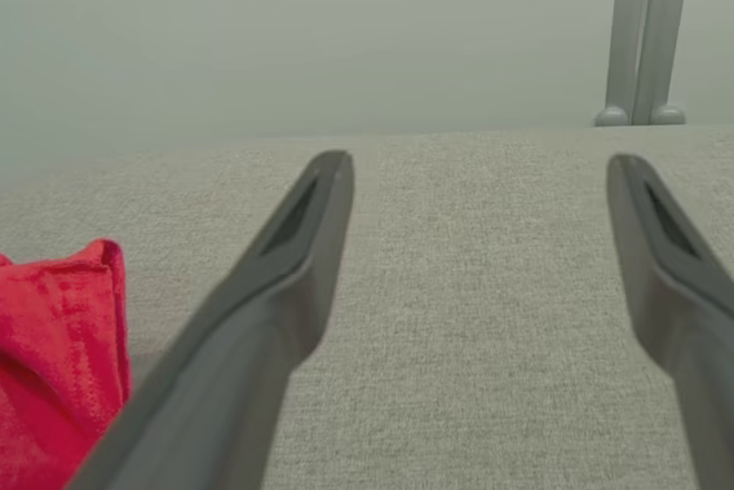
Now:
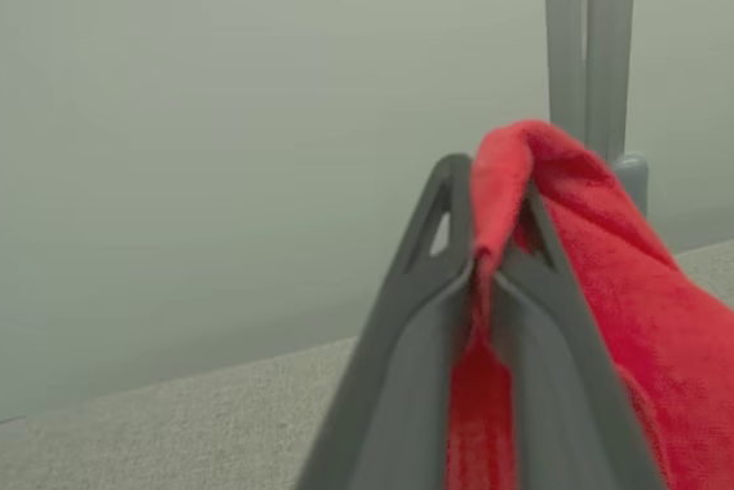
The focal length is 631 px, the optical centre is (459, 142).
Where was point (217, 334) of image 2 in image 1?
hidden
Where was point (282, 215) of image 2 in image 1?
[387, 103]
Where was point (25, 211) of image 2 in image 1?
[205, 64]
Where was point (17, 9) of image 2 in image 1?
out of view
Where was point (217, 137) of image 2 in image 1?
[353, 30]
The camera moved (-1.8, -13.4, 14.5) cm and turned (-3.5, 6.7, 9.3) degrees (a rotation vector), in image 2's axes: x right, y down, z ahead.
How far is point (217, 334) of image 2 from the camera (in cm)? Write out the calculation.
Match in image 1: hidden, so can't triangulate
Depth ≈ 62.4 cm
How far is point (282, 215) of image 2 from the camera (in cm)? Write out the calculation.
Match in image 1: (387, 103)
Lens distortion: small
Corrected for the turn = (387, 103) rotated by (3.5, -6.7, -9.3) degrees = (302, 82)
Shift in y = 82 - 215 = -133 px
Pixels from centre = 82 - 142 = -60 px
Depth = (focal length × move down - pixels from centre × move ahead) / shift = (631 × (-13.4) - (-60) × 14.5) / (-133) = (-8455.4 - (-870)) / (-133) = -7585.4 / (-133) = 57.0 cm
